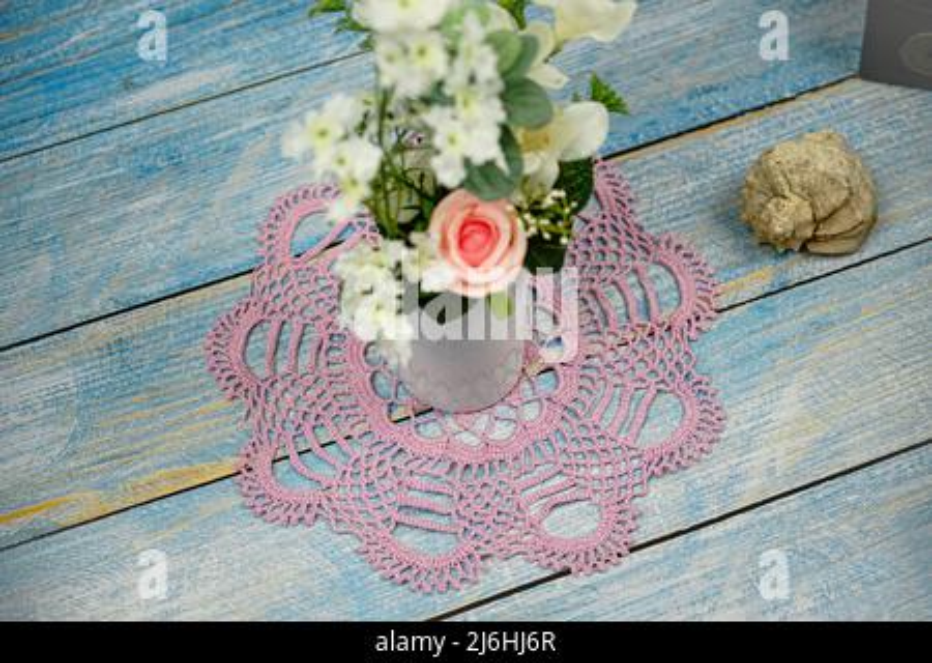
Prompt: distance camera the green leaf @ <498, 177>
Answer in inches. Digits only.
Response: 35.7

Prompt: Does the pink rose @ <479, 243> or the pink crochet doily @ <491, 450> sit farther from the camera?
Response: pink crochet doily

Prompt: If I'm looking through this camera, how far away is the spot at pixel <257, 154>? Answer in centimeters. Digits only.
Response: 121.7

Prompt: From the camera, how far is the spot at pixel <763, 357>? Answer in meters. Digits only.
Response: 1.111

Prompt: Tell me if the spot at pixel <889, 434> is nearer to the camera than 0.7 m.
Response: No

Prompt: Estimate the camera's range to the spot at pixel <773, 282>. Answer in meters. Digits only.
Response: 1.138

